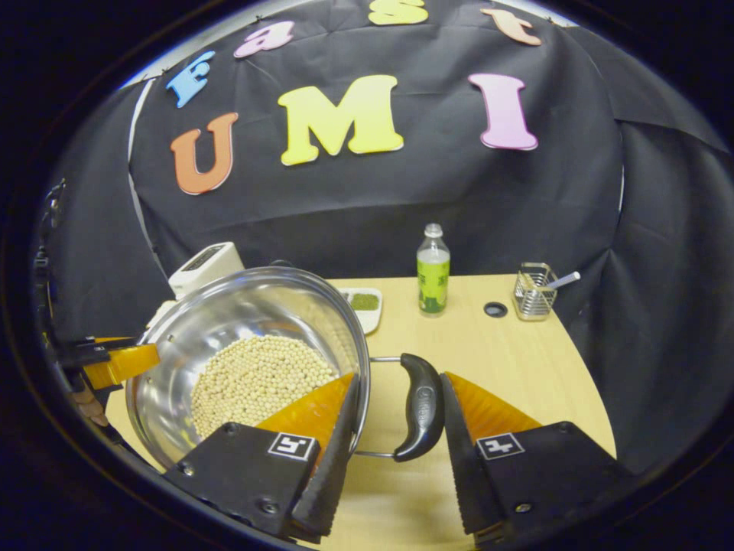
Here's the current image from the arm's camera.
Query: Which is the more distant of the spot at pixel (x=318, y=425) and the tabletop seen at (x=494, y=310)?
Options: the tabletop seen at (x=494, y=310) | the spot at pixel (x=318, y=425)
Result: the tabletop seen at (x=494, y=310)
Query: How far away does the spot at pixel (x=563, y=314) sit from the point where this was shot?
Options: 1349 millimeters | 2361 millimeters | 771 millimeters
Result: 771 millimeters
Query: I'd like the distance from the camera to the spot at pixel (x=381, y=272).
Options: 793 millimeters | 508 millimeters
Result: 793 millimeters
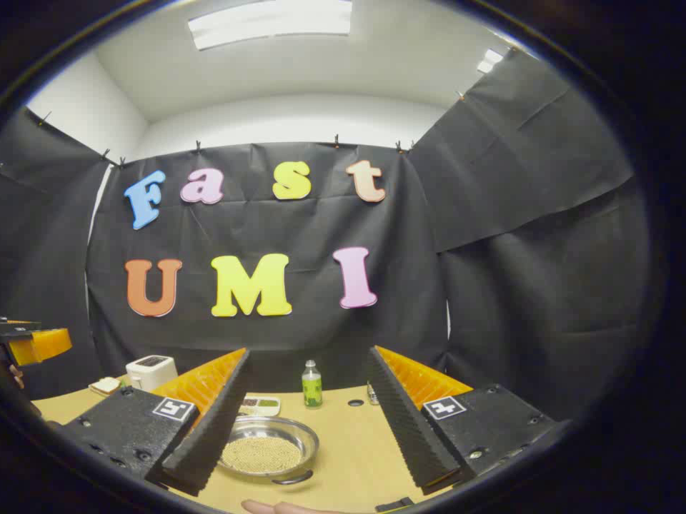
Query: Which is the more distant of the green bottle seen at (x=311, y=384) and the spot at pixel (x=129, y=268)?
Options: the spot at pixel (x=129, y=268) | the green bottle seen at (x=311, y=384)
Result: the spot at pixel (x=129, y=268)
Query: How far away does the spot at pixel (x=277, y=340) sit from the point where this was shot?
Options: 3667 millimeters | 875 millimeters | 1792 millimeters
Result: 875 millimeters
Query: I'd like the distance from the camera to the spot at pixel (x=370, y=405).
Options: 1028 millimeters | 1711 millimeters | 617 millimeters | 371 millimeters
Result: 617 millimeters
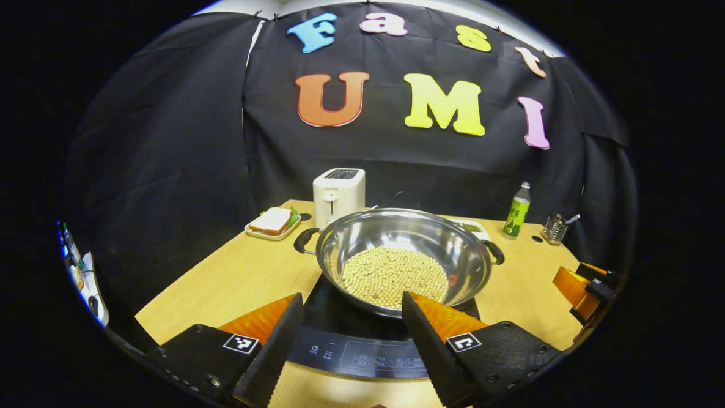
Query: Which is the more distant of the black induction cooktop seen at (x=358, y=352) and the sandwich seen at (x=270, y=222)?
Options: the sandwich | the black induction cooktop
Result: the sandwich
Query: How far away does the steel pot seen at (x=404, y=260) sit from the point where this was shot?
Options: 347 millimeters | 540 millimeters
Result: 347 millimeters
Query: I'd like the distance from the camera to the white toaster seen at (x=338, y=196).
Options: 1958 millimeters | 968 millimeters | 479 millimeters
Result: 479 millimeters
